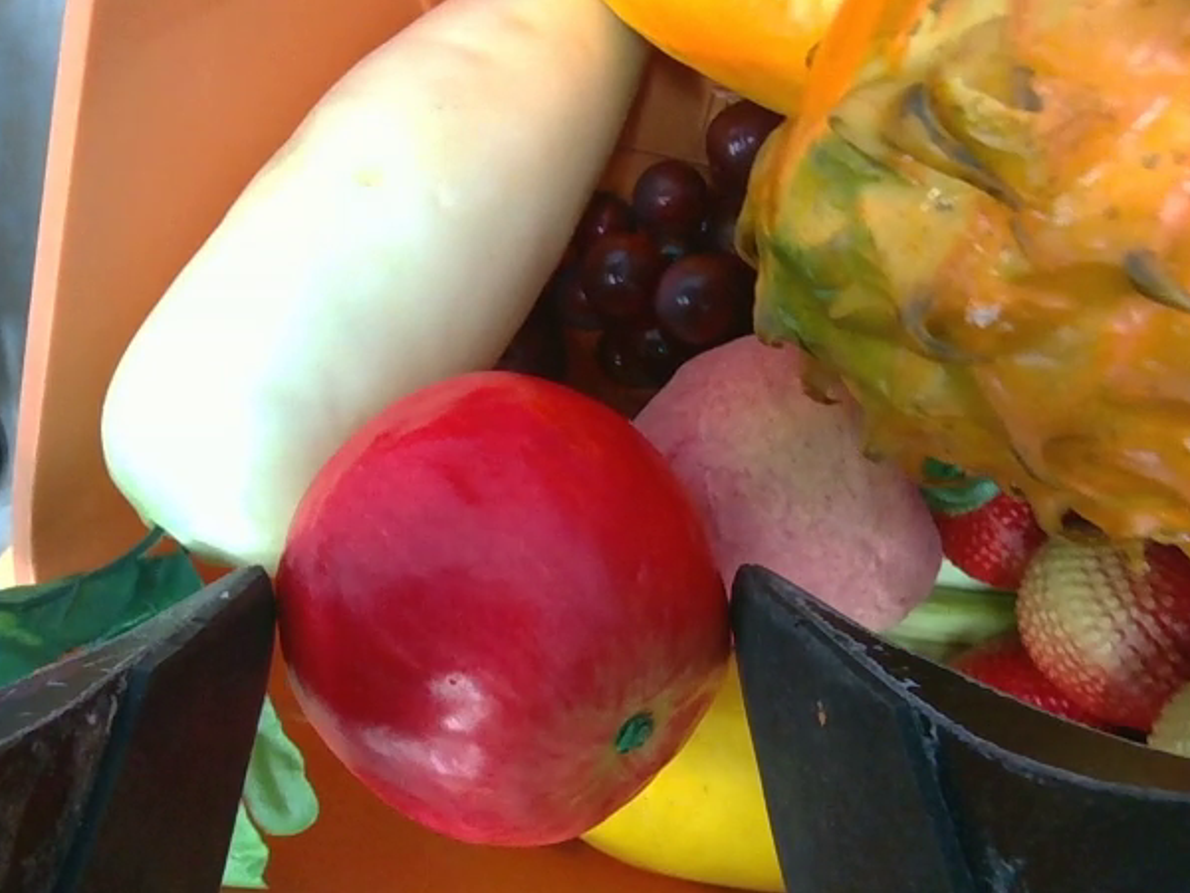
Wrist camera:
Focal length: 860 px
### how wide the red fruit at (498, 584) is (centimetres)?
7.4 centimeters

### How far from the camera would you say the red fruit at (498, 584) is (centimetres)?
12.3 centimeters

